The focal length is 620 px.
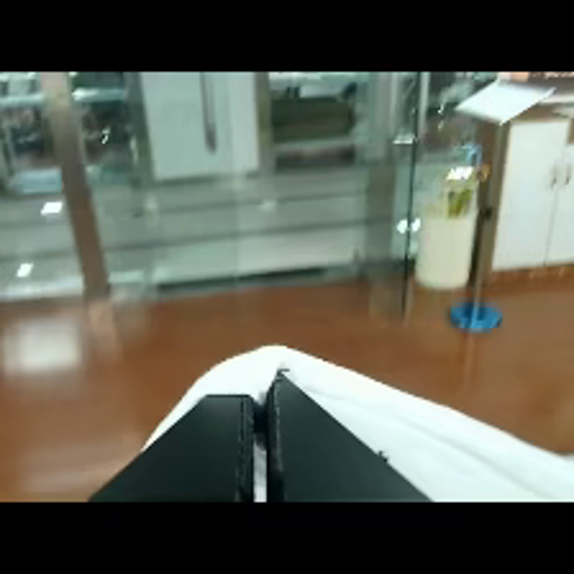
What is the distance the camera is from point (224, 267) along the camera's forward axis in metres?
1.553
